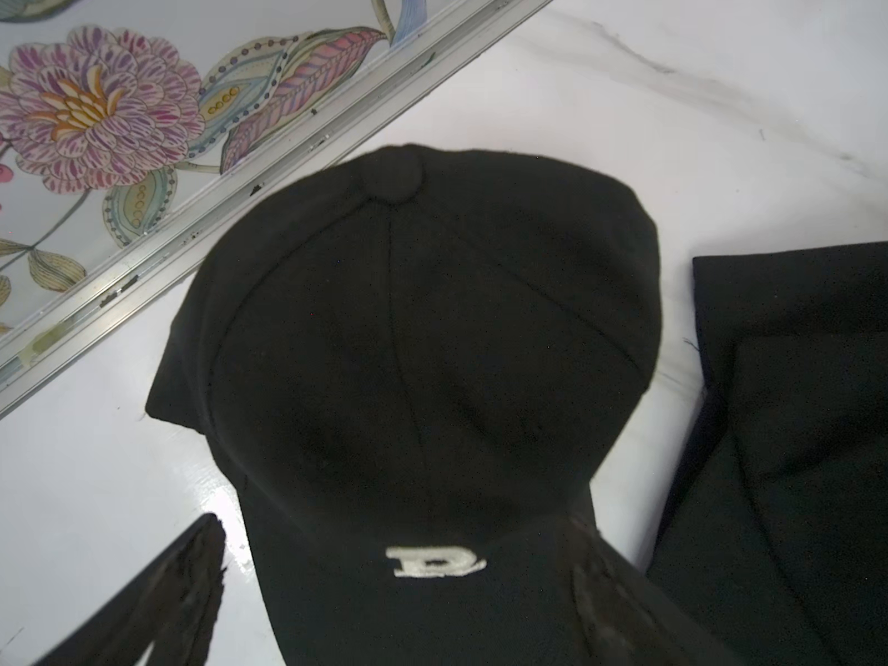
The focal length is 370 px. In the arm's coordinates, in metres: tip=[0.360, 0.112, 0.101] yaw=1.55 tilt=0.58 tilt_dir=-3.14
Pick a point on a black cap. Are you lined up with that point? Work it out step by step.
Black cap: at (408, 364)
Spot straight below the gripper: (393, 453)
Gap right in the image ~ 0.005 m
Gap up in the image ~ 0.041 m
Image right, in the arm's axes = (cos(yaw), sin(yaw)) = (cos(1.55), sin(1.55)) = (0.021, 1.000)
Image up, in the arm's axes = (-sin(yaw), cos(yaw)) = (-1.000, 0.021)
Move = gap right * image right + gap up * image up = 0.005 * (0.021, 1.000) + 0.041 * (-1.000, 0.021) = (-0.041, 0.006) m
Target = tip + move = (0.360, 0.112) + (-0.041, 0.006) = (0.319, 0.118) m
Distance to move = sqrt((-0.041)**2 + 0.006**2) = 0.041 m
Lined up (within 0.02 m)? 0.041 >= 0.02, so no
